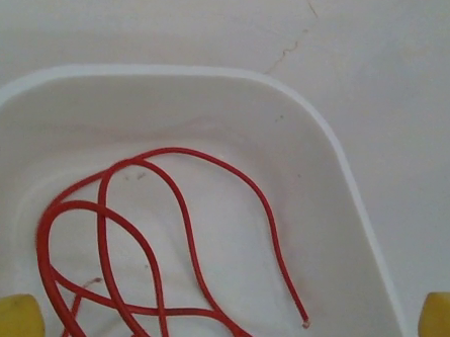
1. How far do I shift left or right to line up with the white bin located at (153, 74)?
3.1 cm left.
2. How far ahead of the fingertips is the white bin located at (153, 74), measured along the gripper's pointing direction?
Roughly 9.3 cm.
